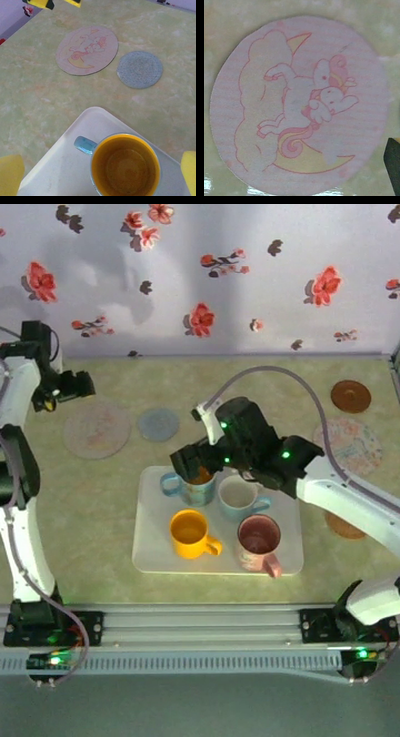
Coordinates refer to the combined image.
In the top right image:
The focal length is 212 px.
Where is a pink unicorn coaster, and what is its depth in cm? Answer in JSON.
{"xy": [299, 103], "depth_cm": 20.3}
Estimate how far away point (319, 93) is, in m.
0.205
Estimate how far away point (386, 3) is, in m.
0.208
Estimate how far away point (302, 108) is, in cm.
20.4
